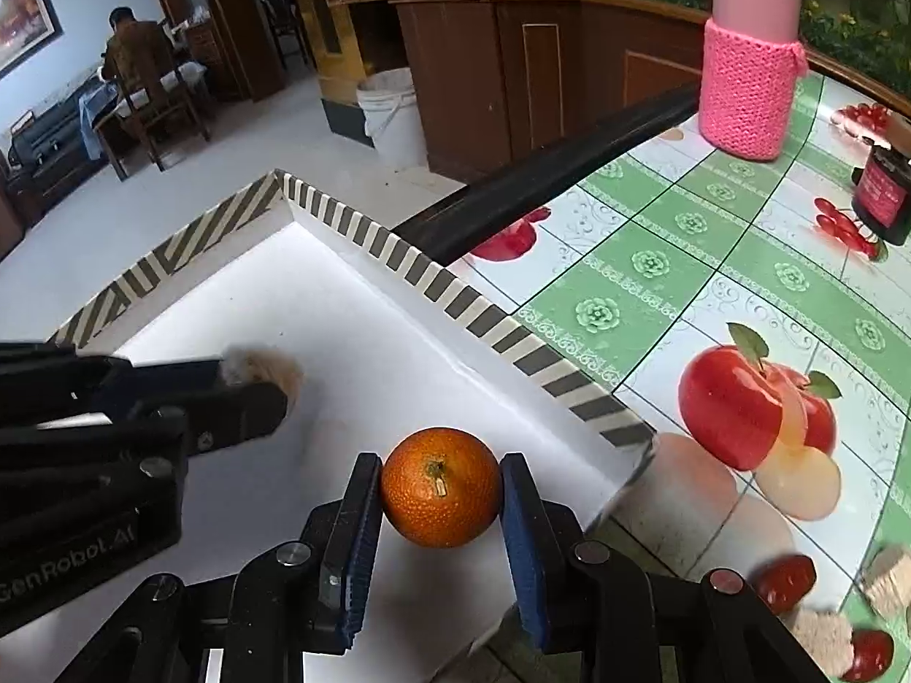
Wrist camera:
In this photo, the way the pink holder at [747, 87] must go, left or right, to reach the duller brownish-orange round fruit at [438, 479] is left.
Looking at the image, the duller brownish-orange round fruit at [438, 479] is positioned relative to the pink holder at [747, 87] in this vertical direction: down.
Along the camera's depth axis, the pink holder at [747, 87] relative to the red date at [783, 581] is farther.
Moving the duller brownish-orange round fruit at [438, 479] over to the red date requires a horizontal shift in the frame to the right.
For the red date versus the pink holder at [747, 87] in the camera frame, the vertical direction is down.
In distance from the camera, the pink holder at [747, 87] compared with the duller brownish-orange round fruit at [438, 479] is farther.
